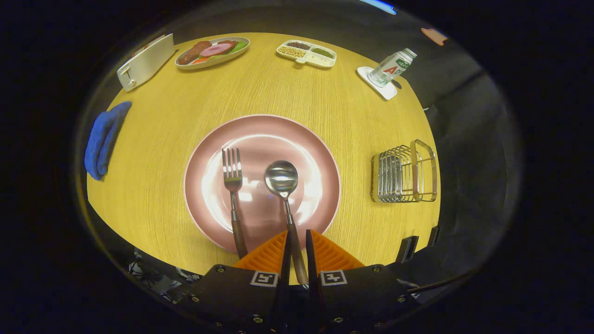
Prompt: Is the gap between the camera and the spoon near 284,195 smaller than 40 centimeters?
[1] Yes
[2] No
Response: [1]

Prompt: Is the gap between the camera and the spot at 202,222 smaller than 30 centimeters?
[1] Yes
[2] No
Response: [1]

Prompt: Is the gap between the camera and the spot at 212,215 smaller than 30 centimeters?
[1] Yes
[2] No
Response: [1]

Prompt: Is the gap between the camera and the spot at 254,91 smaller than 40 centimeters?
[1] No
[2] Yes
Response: [2]

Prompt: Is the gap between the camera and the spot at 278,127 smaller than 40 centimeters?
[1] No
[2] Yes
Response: [2]

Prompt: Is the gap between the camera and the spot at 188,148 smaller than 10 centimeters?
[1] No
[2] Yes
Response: [1]

